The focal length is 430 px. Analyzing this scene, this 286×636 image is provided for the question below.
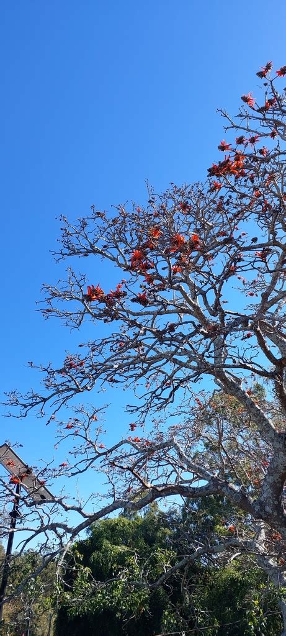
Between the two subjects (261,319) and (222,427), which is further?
(222,427)

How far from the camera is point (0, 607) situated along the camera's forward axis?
3465 mm

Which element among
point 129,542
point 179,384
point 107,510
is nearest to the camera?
point 179,384

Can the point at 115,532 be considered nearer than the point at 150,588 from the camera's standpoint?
No

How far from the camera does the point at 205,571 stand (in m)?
7.35

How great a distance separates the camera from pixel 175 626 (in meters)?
6.19

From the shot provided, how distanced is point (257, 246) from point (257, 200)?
0.59 metres

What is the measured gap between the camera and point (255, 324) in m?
3.23

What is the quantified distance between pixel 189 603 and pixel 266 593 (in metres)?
0.99

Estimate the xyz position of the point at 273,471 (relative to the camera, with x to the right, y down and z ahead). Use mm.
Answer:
(1056, 1240, 3473)

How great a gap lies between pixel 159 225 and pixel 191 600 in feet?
14.4

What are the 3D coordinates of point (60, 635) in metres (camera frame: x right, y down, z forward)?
(-1.83, 7.01, 9.48)

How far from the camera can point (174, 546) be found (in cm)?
895

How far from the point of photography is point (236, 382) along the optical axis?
402cm

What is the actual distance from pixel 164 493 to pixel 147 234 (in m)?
2.25

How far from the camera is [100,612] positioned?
848cm

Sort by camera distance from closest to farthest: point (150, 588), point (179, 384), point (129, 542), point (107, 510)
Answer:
point (179, 384)
point (107, 510)
point (150, 588)
point (129, 542)

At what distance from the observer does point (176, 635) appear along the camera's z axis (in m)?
6.36

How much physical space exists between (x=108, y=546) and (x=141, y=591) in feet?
13.2

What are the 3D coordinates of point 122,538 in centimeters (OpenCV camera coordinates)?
(-52, 559, 1086)

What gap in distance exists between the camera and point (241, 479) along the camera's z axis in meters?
4.76

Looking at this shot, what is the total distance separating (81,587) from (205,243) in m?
4.95

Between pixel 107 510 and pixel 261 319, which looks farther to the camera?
pixel 107 510
